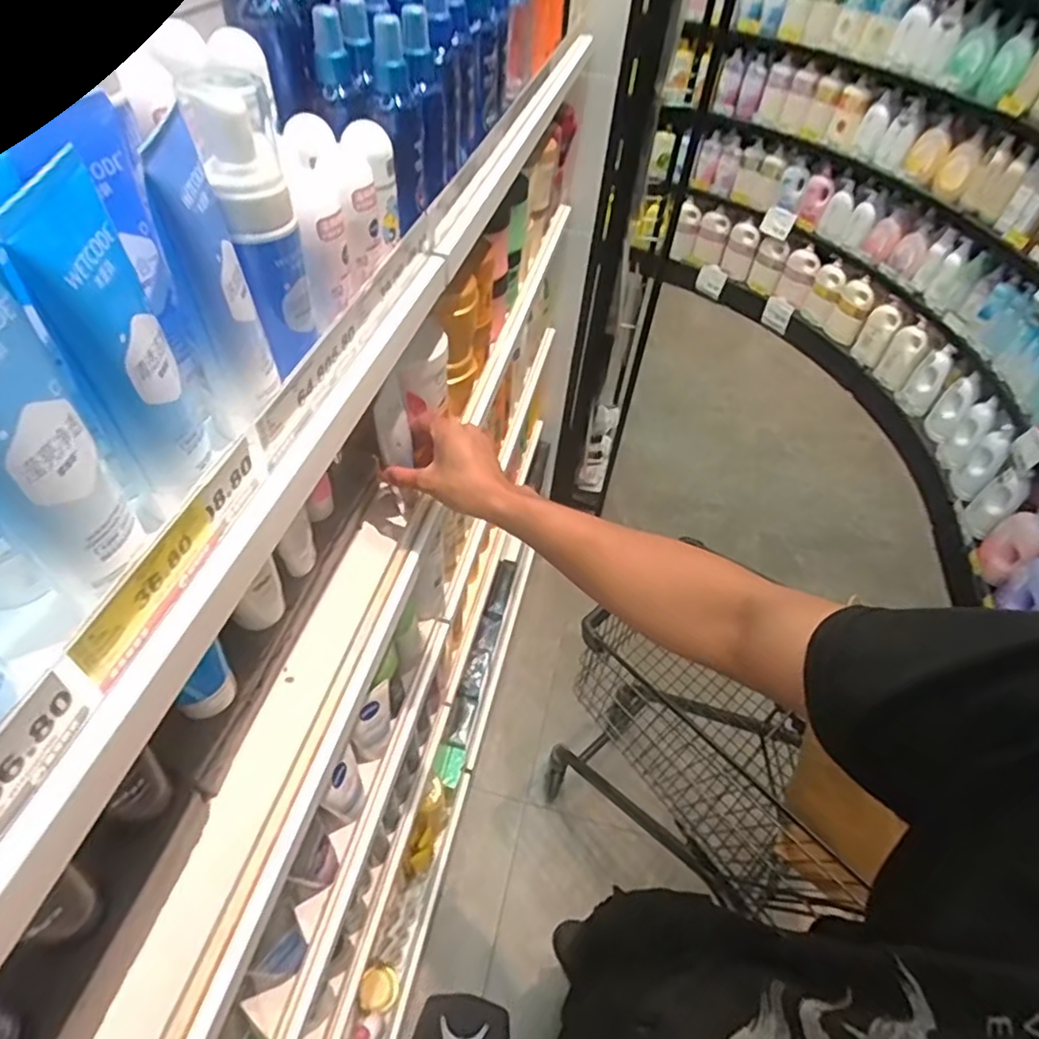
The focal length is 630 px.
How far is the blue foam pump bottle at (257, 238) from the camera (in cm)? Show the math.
Edges: (208, 62), (314, 345)
Real size ≈ 16.7 cm
Size in the image = √((314 - 208)² + (345 - 62)²) = 302 px
Depth = focal length · real size / size in the image = 630 · 16.7 / 302 = 34.8 cm
